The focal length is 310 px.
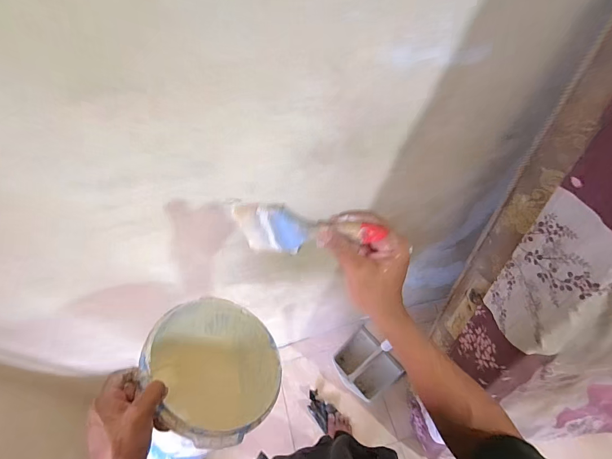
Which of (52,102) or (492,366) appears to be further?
(492,366)

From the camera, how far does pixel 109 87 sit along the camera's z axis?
0.346m

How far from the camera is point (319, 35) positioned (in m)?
0.378

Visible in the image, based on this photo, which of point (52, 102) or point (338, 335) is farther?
point (338, 335)

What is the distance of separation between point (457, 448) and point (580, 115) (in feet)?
1.569

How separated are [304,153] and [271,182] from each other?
0.259ft

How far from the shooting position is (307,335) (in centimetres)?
131.6

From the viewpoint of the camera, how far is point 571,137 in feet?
1.518

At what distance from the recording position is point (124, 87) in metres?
0.349

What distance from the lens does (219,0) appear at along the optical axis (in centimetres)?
33.7

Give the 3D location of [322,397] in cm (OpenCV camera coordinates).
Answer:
(6.7, 67.5, 126.1)

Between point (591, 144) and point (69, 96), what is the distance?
66.4cm

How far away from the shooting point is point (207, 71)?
369 mm

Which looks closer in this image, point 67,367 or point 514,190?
point 514,190

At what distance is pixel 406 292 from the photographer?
123.9 centimetres

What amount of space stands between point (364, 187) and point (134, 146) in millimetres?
400

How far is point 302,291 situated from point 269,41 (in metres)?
0.736

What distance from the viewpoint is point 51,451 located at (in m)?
0.826

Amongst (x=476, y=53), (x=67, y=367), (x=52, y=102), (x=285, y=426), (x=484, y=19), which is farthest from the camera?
(x=285, y=426)

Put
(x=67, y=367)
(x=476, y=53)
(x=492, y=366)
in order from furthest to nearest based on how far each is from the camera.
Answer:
(x=67, y=367) → (x=492, y=366) → (x=476, y=53)

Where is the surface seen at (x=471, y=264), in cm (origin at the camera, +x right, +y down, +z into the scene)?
(38.1, 8.2, 72.4)

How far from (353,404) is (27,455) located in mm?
1004

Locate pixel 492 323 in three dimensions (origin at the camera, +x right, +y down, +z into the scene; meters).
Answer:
(0.400, 0.202, 0.672)
